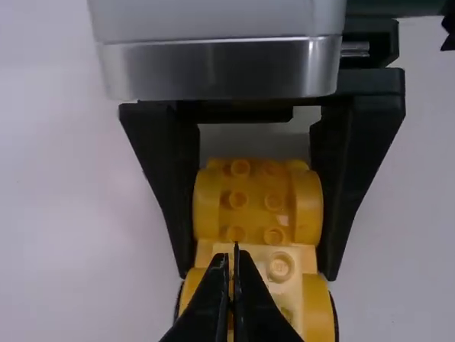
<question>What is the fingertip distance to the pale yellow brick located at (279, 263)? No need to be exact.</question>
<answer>0.03 m</answer>
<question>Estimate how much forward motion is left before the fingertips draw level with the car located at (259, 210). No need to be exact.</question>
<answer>0.04 m</answer>
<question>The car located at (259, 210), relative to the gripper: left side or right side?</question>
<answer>Right</answer>
